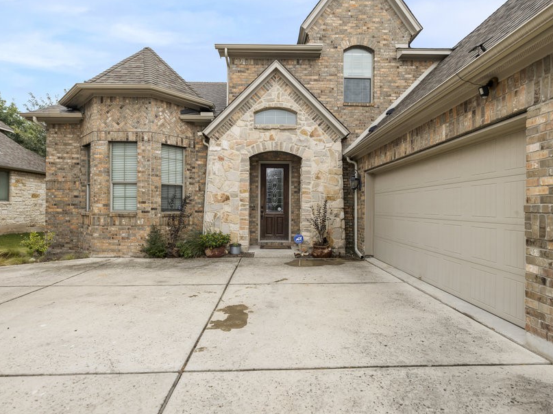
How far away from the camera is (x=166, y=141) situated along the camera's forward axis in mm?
8973

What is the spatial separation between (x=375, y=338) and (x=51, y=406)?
2884mm

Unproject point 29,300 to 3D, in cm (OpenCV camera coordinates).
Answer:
(-375, 141, 463)

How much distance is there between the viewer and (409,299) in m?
4.66

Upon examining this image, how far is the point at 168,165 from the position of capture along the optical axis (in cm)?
919

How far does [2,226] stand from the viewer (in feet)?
44.5

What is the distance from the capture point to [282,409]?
2.17m

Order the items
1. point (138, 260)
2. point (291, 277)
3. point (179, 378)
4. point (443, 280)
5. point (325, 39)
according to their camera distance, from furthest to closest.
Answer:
point (325, 39), point (138, 260), point (291, 277), point (443, 280), point (179, 378)

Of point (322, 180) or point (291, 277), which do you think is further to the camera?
point (322, 180)

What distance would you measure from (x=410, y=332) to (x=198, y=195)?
7.44 metres

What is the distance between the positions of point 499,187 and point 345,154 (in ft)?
16.9

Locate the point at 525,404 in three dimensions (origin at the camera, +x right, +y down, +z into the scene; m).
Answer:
(1.79, 1.41, 2.25)

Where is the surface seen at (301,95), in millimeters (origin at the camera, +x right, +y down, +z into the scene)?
(694, -3164, 8654)

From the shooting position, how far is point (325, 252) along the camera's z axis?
836cm

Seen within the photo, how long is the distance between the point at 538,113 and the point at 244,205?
6759 mm

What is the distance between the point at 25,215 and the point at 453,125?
18065 mm

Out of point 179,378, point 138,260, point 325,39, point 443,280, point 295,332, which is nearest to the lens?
point 179,378

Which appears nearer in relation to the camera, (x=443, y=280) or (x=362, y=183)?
(x=443, y=280)

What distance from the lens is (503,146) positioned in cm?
378

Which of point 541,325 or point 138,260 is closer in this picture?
point 541,325

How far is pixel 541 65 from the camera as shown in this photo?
2974mm

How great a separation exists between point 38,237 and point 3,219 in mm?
7308

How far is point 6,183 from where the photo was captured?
14098 mm
